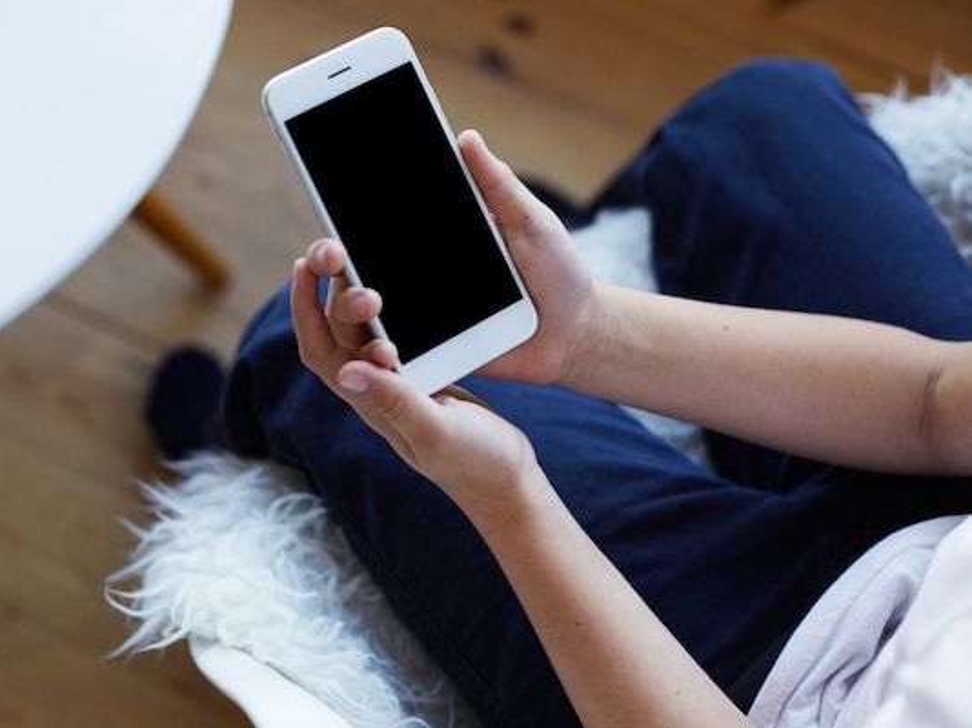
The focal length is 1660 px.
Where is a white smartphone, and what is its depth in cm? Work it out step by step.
Position in the image: (401, 206)
Edge pixels: (324, 53), (481, 363)
Apparent span = sqrt((481 - 324)**2 + (363 - 53)**2) = 347 px
Actual span ~ 13.6 cm
Depth = focal length * actual span / apparent span = 1660 * 13.6 / 347 = 65.1 cm
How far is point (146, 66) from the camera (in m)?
0.70
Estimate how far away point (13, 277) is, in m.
0.67
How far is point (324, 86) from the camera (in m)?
0.64
